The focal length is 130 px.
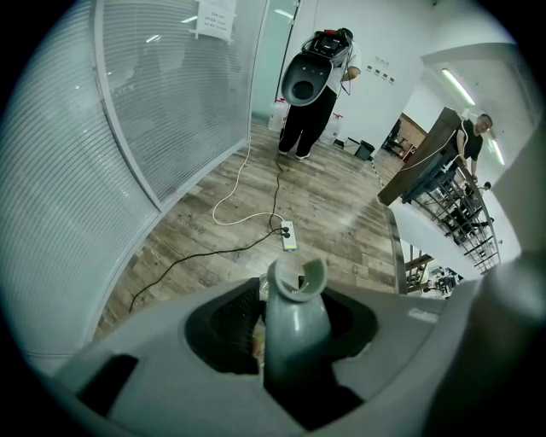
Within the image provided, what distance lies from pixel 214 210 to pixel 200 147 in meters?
0.57

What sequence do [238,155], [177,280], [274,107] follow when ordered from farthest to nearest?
[274,107] → [238,155] → [177,280]

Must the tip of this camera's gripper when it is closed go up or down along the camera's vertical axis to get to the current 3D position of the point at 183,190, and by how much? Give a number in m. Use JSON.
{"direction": "up", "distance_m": 0.267}

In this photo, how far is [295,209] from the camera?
106.2 centimetres

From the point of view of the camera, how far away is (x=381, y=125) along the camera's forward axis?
165.4 cm

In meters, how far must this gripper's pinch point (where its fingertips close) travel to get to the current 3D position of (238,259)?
0.72

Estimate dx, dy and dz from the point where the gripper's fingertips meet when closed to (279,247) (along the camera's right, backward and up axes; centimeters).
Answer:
(1.3, -73.6, -15.3)

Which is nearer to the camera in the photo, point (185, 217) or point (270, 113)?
point (185, 217)

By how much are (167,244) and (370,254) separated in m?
1.55

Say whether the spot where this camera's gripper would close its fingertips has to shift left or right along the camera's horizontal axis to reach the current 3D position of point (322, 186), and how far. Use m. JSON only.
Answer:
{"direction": "right", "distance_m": 0.481}

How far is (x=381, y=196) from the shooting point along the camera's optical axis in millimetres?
1412

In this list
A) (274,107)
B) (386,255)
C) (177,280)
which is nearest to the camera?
(177,280)

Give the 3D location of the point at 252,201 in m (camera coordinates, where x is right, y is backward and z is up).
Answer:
(-0.195, -1.027, 0.117)

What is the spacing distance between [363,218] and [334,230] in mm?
440

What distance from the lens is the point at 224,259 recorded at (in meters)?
0.73

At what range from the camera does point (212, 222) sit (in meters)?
0.86

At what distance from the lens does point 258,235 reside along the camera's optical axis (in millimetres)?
871

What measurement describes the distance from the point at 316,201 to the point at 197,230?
1.01 m

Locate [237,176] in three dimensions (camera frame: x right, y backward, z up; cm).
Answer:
(-37.1, -117.9, 38.4)

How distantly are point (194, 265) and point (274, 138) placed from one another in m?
1.96

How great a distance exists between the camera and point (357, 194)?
138.5 cm

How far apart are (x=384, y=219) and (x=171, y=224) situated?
80.70 inches

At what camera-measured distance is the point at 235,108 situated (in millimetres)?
1046

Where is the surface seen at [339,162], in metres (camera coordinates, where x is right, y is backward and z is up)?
(0.959, -1.778, 0.822)

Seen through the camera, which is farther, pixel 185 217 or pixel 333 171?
pixel 333 171

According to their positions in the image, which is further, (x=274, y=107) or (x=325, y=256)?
(x=274, y=107)

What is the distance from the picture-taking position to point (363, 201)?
4.347 ft
